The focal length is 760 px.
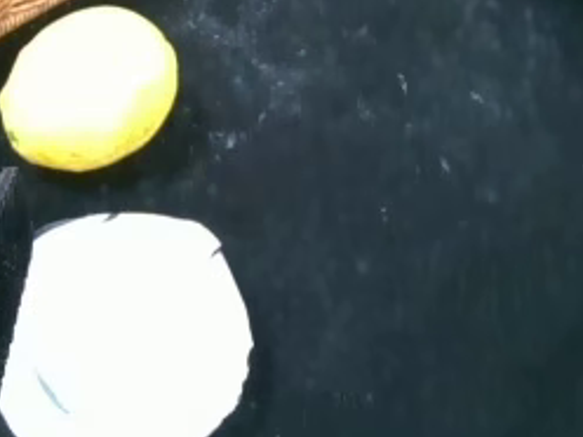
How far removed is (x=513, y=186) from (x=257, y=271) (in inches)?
5.74

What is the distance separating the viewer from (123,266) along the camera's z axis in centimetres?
30.3

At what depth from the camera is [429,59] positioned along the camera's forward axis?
0.418m

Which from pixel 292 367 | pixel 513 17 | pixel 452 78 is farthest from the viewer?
pixel 513 17

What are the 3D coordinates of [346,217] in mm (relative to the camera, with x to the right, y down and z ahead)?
(26, -1, 368)

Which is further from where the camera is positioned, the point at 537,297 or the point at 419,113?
the point at 419,113

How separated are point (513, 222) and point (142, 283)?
0.195 m

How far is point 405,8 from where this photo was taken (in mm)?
429

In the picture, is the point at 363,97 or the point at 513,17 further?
the point at 513,17

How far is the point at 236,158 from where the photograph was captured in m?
0.366

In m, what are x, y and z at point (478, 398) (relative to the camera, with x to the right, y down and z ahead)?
(0.084, 0.081, 0.349)

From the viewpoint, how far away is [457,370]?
0.352 meters

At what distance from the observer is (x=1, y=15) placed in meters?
0.349

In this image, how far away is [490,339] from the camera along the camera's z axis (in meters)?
0.362

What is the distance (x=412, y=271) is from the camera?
0.366 m

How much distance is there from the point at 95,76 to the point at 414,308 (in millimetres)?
178

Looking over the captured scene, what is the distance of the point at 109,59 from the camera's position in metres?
0.313

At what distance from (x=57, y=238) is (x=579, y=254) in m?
0.257

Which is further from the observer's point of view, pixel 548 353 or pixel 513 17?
pixel 513 17

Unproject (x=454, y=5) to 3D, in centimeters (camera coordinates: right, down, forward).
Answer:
(9.3, -12.2, 43.8)

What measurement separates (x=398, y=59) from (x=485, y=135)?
61 mm

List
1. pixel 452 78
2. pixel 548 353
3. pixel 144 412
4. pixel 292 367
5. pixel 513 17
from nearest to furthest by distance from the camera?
pixel 144 412 < pixel 292 367 < pixel 548 353 < pixel 452 78 < pixel 513 17

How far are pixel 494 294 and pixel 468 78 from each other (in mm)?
123
